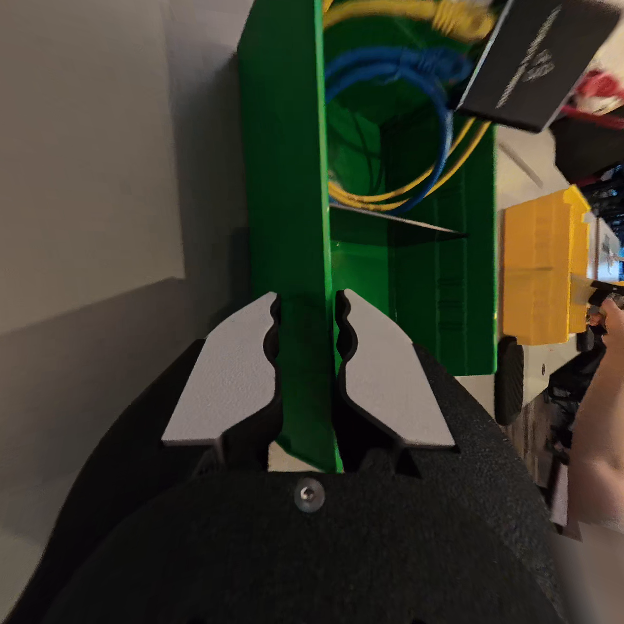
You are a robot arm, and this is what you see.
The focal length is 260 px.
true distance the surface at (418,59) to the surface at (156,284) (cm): 20
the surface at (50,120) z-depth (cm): 13
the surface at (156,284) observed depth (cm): 17
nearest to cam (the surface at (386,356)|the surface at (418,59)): surface at (386,356)
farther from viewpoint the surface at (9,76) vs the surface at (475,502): surface at (9,76)
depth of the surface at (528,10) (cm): 12
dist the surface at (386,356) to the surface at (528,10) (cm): 18
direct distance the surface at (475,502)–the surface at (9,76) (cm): 24
